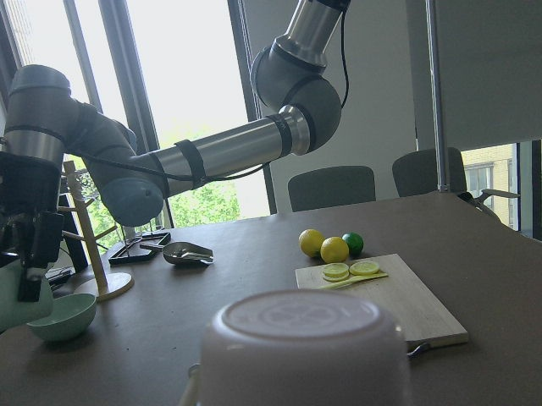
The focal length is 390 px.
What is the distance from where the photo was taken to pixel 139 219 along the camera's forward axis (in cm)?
56.2

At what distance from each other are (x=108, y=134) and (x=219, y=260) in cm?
56.8

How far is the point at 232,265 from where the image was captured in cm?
104.3

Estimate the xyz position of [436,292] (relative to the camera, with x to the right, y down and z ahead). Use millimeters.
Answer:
(311, 164, 743)

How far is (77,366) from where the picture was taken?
0.698 m

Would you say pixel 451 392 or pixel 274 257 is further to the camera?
pixel 274 257

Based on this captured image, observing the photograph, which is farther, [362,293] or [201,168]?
[362,293]

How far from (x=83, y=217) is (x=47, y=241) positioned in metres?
0.495

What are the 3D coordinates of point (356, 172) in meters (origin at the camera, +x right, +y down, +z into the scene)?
(0.436, -0.165, 2.008)

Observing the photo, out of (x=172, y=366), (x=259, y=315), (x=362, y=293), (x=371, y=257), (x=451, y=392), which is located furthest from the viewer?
(x=371, y=257)

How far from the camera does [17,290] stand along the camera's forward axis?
1.504 ft

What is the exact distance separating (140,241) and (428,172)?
1.411 m

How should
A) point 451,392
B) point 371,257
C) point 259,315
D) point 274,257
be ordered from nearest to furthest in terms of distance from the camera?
point 259,315, point 451,392, point 371,257, point 274,257

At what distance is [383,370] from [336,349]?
0.083 feet

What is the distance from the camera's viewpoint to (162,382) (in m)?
0.614

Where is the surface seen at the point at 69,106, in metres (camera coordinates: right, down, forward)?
(-0.287, -0.141, 0.558)

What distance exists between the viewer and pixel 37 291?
46.8cm

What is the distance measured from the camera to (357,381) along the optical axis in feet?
0.386

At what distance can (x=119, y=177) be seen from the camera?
1.814 ft

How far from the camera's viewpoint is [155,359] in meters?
0.681

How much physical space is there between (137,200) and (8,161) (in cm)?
15.9

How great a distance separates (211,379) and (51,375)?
0.715 meters

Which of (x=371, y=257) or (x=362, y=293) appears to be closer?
(x=362, y=293)
